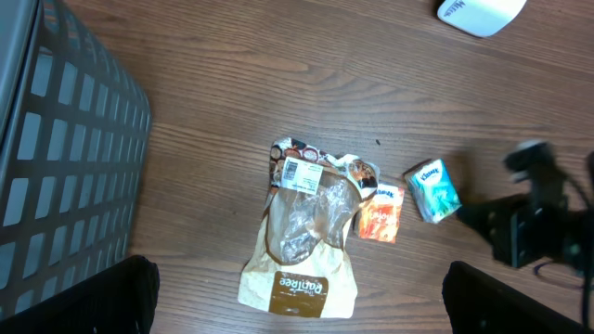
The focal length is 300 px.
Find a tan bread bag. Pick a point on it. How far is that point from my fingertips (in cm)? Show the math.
Where the fingertips would meet: at (295, 274), depth ≈ 9.5 cm
Tan bread bag: at (298, 281), depth ≈ 37.4 cm
Forward = object depth - fingertip depth = 37.4 - 9.5 = 27.9 cm
Right of the fingertips ≈ 0.0 cm
Down from the fingertips ≈ 10.7 cm
Distance = √(forward² + right² + down²) = √(27.9² + 0.0² + 10.7²) = 29.9 cm
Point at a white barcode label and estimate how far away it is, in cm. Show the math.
Location: (302, 172)
Edge pixels: (283, 171), (318, 180)
Size in the image = √((318 - 283)² + (180 - 171)²) = 36 px
Physical size ≈ 4.6 cm
Distance = focal length · physical size / size in the image = 300 · 4.6 / 36 = 38.3 cm
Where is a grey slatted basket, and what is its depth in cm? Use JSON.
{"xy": [75, 110], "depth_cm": 20.6}
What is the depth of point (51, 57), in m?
0.17
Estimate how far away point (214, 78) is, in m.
0.40
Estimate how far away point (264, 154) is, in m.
0.40
